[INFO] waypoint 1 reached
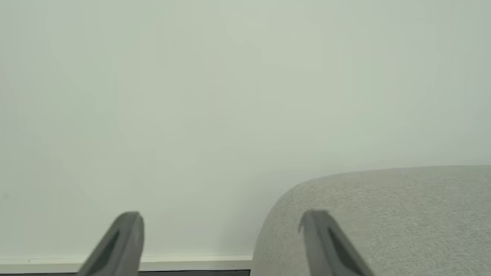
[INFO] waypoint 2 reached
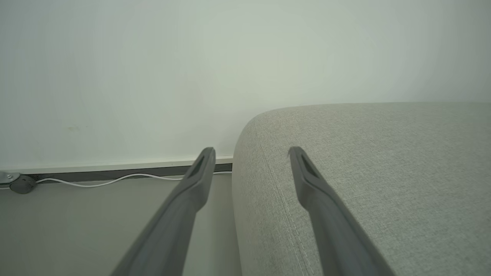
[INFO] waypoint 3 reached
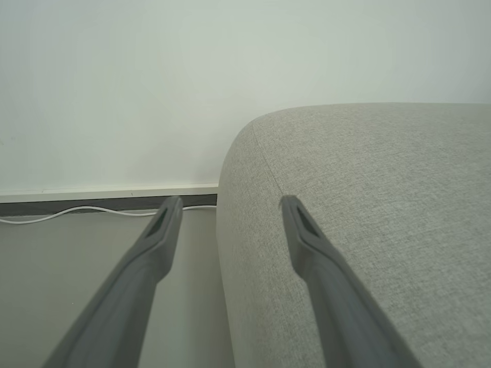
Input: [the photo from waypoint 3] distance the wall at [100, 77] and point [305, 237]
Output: Taking depth into account, the wall at [100, 77] and point [305, 237] are 43.7 cm apart.
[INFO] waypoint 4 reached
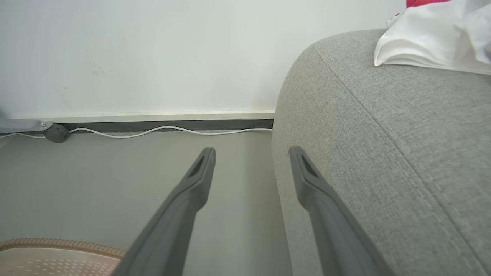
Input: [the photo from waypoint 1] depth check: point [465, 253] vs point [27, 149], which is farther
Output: Between point [465, 253] and point [27, 149], the more distant from the lens is point [27, 149].
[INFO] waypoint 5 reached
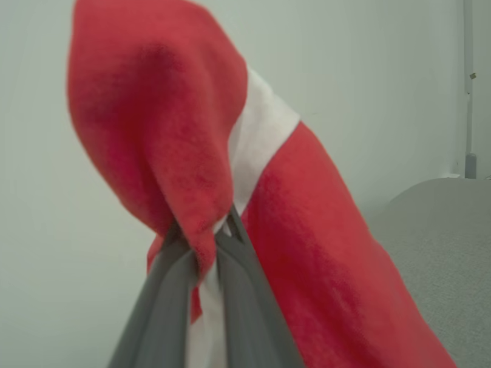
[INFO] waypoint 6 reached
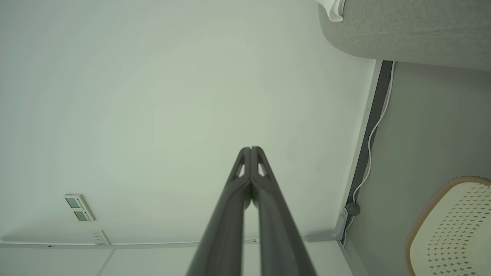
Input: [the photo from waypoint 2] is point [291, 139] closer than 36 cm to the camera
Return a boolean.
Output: true
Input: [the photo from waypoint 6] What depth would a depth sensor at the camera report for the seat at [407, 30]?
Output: The seat at [407, 30] lies at roughly 17.3 cm from the camera.
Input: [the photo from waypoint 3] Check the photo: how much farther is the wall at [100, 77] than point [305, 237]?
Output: Seen from the camera, the wall at [100, 77] lies further off than point [305, 237] by about 29.8 cm.
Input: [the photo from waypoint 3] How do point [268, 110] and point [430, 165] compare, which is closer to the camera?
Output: Between point [268, 110] and point [430, 165], the one that comes first in depth is point [430, 165].
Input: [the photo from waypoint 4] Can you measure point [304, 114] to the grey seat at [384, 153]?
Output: The distance of point [304, 114] from the grey seat at [384, 153] is about 9.4 cm.
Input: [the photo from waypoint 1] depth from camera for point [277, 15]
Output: Measured from the camera, point [277, 15] is 53.4 cm away.
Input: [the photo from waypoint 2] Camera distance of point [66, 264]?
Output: Along the camera's viewing axis, point [66, 264] is 38.3 cm out.
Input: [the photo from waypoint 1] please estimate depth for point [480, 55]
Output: Point [480, 55] appears at a camera distance of 58.4 cm.
